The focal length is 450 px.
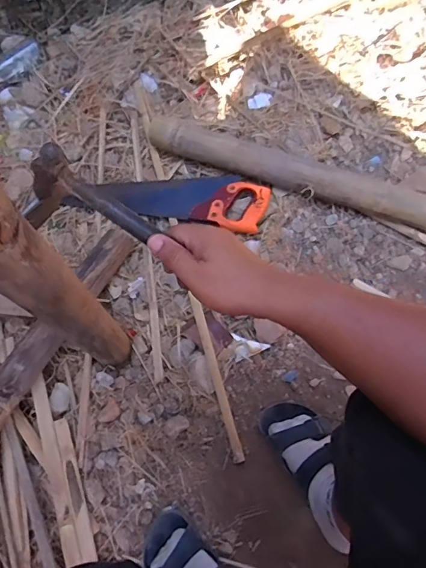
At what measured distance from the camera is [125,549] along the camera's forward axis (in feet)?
2.47

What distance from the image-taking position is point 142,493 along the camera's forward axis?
30.60 inches

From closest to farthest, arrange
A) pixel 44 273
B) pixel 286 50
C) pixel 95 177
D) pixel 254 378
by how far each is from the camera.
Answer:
pixel 44 273
pixel 254 378
pixel 95 177
pixel 286 50

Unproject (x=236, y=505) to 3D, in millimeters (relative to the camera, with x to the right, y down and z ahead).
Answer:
(41, 388, 784)

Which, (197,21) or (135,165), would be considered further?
(197,21)

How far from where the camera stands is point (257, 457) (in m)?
0.81

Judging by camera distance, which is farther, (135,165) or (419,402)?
(135,165)

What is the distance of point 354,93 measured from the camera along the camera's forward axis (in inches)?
43.07

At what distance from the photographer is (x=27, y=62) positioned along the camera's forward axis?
46.50 inches

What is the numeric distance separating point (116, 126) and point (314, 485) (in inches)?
34.55

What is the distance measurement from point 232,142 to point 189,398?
53.0cm

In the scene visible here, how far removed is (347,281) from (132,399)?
0.49 m

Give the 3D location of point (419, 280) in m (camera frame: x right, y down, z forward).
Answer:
(0.434, -0.007, 0.944)

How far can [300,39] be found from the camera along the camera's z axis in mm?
1160

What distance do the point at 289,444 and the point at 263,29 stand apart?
1047mm

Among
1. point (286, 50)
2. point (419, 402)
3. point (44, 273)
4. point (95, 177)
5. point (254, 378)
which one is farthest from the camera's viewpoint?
point (286, 50)

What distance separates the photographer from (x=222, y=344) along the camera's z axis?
33.82 inches

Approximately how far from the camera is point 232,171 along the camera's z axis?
3.261 feet

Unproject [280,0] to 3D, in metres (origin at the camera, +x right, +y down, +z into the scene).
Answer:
(0.188, -0.795, 1.254)

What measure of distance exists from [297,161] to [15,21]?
2.872ft

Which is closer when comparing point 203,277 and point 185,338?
point 203,277

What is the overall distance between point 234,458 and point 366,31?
3.550 feet

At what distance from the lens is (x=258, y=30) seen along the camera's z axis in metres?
1.19
